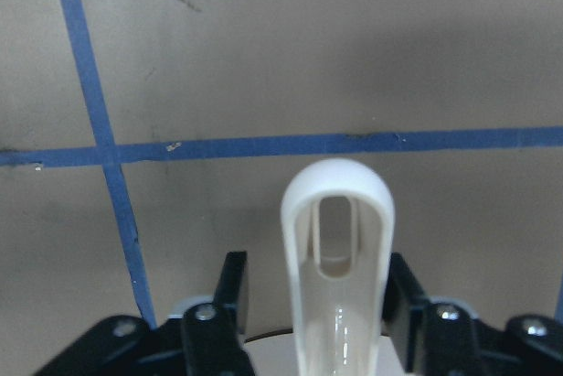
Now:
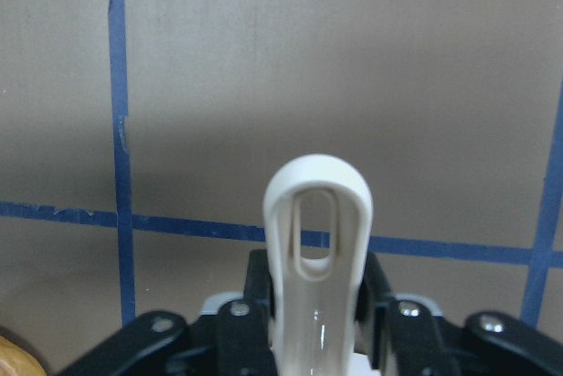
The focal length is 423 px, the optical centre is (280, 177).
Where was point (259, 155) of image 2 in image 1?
out of view
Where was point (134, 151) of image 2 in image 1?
out of view
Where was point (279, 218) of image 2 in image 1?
moved
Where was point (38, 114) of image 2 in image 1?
out of view
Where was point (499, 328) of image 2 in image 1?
on the gripper
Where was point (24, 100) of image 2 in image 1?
out of view
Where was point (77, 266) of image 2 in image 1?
out of view
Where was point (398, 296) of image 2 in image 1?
on the gripper
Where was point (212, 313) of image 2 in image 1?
on the gripper
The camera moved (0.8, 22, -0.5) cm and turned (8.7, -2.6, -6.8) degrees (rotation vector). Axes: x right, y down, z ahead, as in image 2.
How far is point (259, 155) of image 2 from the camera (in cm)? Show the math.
Match in image 1: out of view, so can't triangulate
Depth ≈ 25.2 cm
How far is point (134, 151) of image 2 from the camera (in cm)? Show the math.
Match in image 1: out of view, so can't triangulate
Depth ≈ 26.3 cm
